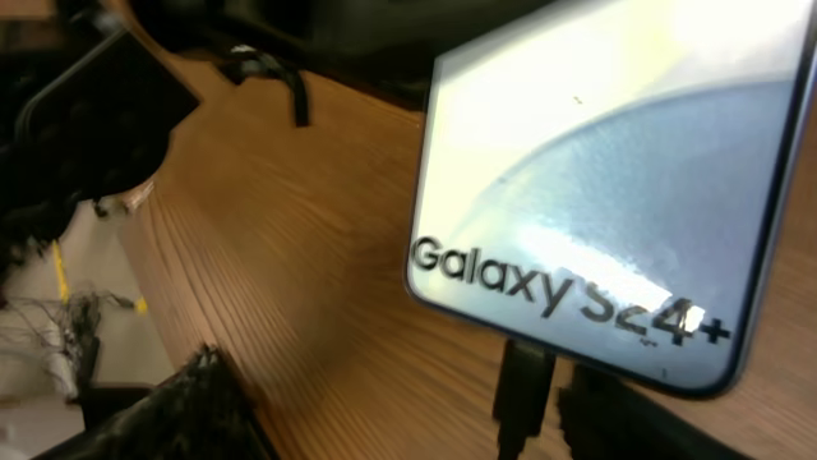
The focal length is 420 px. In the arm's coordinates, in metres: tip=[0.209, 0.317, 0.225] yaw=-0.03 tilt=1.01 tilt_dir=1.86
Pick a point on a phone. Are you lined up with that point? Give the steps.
Phone: at (617, 110)
Where the gripper would land if lowered straight down: (562, 431)
Gap right in the image ≈ 0.056 m
Gap up in the image ≈ 0.045 m
Image right, in the arm's axes = (cos(yaw), sin(yaw)) = (cos(-0.03), sin(-0.03)) = (1.000, -0.030)
Image up, in the arm's axes = (-sin(yaw), cos(yaw)) = (0.030, 1.000)
Move = gap right × image right + gap up × image up = 0.056 × (1.000, -0.030) + 0.045 × (0.030, 1.000) = (0.057, 0.043) m
Goal = tip + move = (0.209, 0.317) + (0.057, 0.043) = (0.266, 0.360) m
Length of the move = √(0.057² + 0.043²) = 0.071 m
Lined up (within 0.02 m)? 0.071 ≥ 0.02, so no
